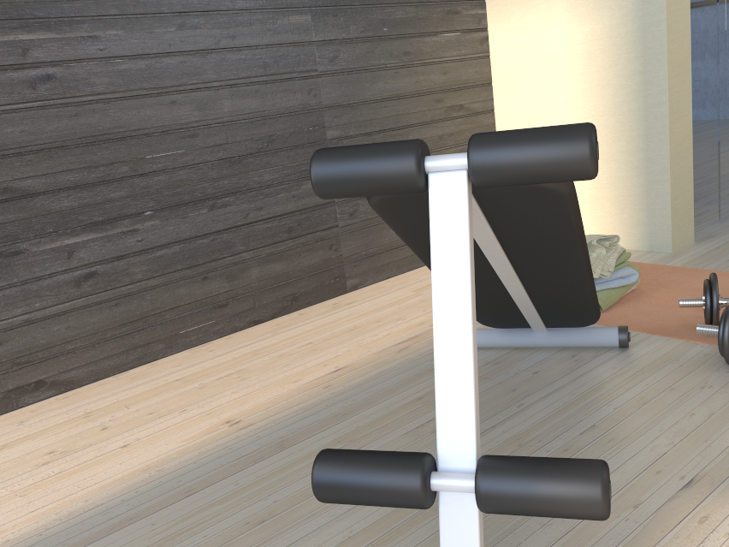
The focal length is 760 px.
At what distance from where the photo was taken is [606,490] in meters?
1.02

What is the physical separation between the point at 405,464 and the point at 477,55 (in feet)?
9.14

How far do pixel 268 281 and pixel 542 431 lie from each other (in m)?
1.41

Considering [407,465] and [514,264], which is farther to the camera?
[514,264]

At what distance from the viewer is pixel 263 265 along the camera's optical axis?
2.88 meters

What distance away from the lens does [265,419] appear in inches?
80.5

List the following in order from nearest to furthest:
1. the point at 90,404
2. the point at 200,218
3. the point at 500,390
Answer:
the point at 500,390 < the point at 90,404 < the point at 200,218

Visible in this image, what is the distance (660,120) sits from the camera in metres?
3.04

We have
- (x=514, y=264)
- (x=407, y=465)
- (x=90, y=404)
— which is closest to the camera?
(x=407, y=465)

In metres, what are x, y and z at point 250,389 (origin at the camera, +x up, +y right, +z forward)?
(-0.35, -0.34, 2.27)

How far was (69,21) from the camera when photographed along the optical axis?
2.32 meters

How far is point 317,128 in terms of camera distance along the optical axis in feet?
9.76

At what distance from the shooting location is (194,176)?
265cm

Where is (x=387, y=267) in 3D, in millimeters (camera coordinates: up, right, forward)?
(26, 99, 3301)

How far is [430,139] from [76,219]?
1.62 m

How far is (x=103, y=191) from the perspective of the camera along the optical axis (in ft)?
8.03

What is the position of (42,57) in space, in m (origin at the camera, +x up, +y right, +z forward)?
(0.65, -0.97, 2.28)

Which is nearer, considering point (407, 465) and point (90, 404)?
point (407, 465)

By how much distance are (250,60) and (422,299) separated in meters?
1.10

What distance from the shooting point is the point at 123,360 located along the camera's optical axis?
101 inches

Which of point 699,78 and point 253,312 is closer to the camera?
point 253,312

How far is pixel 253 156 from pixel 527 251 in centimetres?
154

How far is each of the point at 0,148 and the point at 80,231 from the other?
0.34 meters
